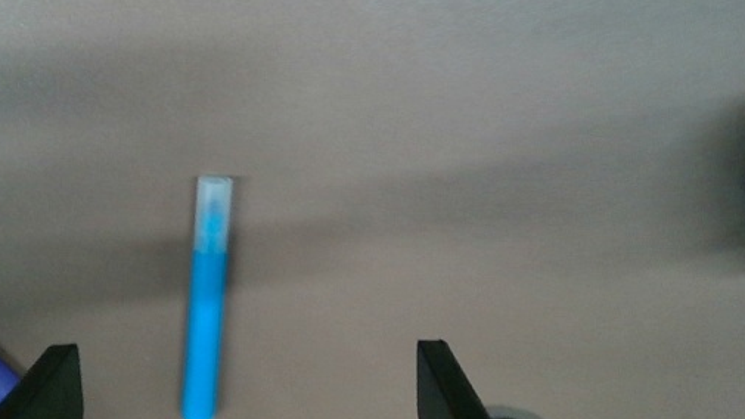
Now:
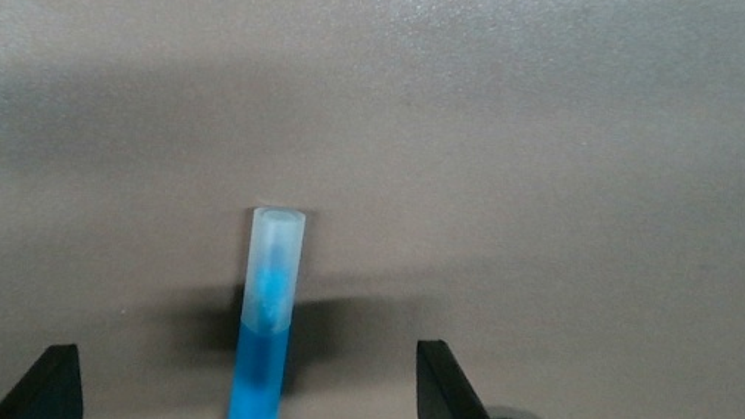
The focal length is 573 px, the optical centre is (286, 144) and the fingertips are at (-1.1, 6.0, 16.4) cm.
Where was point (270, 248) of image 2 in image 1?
[209, 202]
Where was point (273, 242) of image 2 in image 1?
[211, 198]
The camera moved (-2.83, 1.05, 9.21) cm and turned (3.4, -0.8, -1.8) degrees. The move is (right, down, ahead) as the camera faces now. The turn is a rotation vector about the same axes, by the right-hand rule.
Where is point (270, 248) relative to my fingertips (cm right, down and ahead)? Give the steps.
Match in image 1: (209, 202)
Lens distortion: small
Corrected for the turn = (209, 202) rotated by (-3.4, 0.8, 1.8) degrees = (214, 234)
Parallax in x = 214 − 270 = -56 px
Pixels from centre = 214 − 286 = -72 px
Depth = (focal length × move right − pixels from centre × move ahead) ÷ parallax = (573 × (-2.83) − (-72) × 9.21) ÷ (-56) = (-1621.59 − (-663.12)) ÷ (-56) = -958.47 ÷ (-56) = 17.1 cm
Right of the camera = (x − centre x) × depth ÷ focal length = (270 − 286) × 17.1 ÷ 573 = -0.5 cm
Down from the camera = (y − centre y) × depth ÷ focal length = (248 − 144) × 17.1 ÷ 573 = 3.1 cm
Offset = (right, down, depth) − fingertips = (-0.5, 3.1, 17.1) − (-1.1, 6.0, 16.4) = (0.6, -2.9, 0.7) cm
Between the fingers? no
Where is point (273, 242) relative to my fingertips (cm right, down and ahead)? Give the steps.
Match in image 1: (211, 198)
Lens distortion: small
Corrected for the turn = (211, 198) rotated by (-3.4, 0.8, 1.8) degrees = (216, 230)
Parallax in x = 216 − 273 = -57 px
Pixels from centre = 216 − 286 = -70 px
Depth = (focal length × move right − pixels from centre × move ahead) ÷ parallax = (573 × (-2.83) − (-70) × 9.21) ÷ (-57) = (-1621.59 − (-644.7)) ÷ (-57) = -976.89 ÷ (-57) = 17.1 cm
Right of the camera = (x − centre x) × depth ÷ focal length = (273 − 286) × 17.1 ÷ 573 = -0.4 cm
Down from the camera = (y − centre y) × depth ÷ focal length = (242 − 144) × 17.1 ÷ 573 = 2.9 cm
Offset = (right, down, depth) − fingertips = (-0.4, 2.9, 17.1) − (-1.1, 6.0, 16.4) = (0.7, -3.1, 0.7) cm
Between the fingers? no
